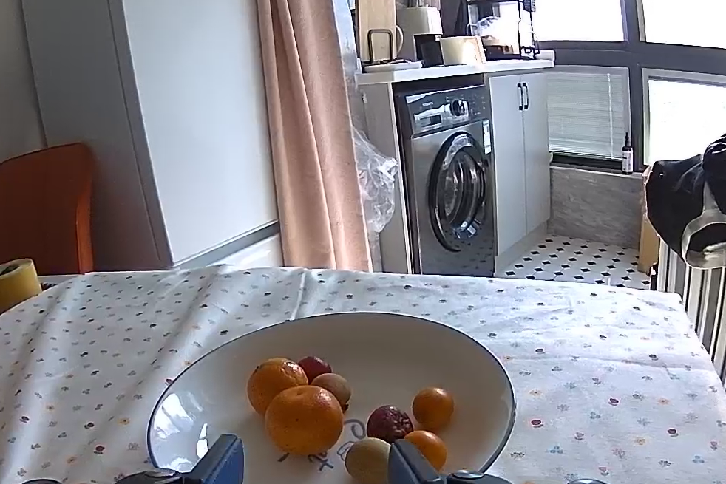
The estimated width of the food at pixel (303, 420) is 45 mm.
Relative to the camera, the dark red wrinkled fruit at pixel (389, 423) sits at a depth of 300 mm.
